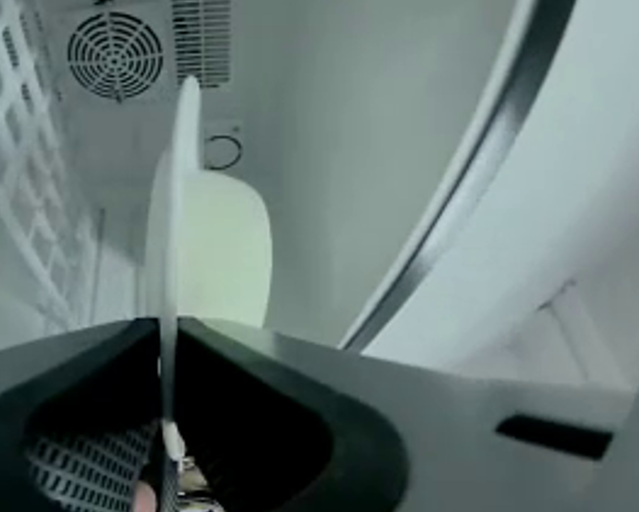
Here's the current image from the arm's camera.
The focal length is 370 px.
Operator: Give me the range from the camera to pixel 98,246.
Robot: around 314 mm
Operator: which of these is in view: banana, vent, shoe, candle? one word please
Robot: vent
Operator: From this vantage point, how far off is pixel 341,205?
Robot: around 242 mm
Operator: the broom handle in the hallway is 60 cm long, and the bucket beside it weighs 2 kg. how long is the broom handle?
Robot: the broom handle is 60 cm long.
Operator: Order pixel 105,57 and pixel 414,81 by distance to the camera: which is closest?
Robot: pixel 414,81
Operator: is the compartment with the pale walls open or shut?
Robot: it's open
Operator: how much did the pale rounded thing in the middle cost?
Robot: i can't tell its price from a photo.
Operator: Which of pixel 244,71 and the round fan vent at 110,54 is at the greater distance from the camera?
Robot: pixel 244,71
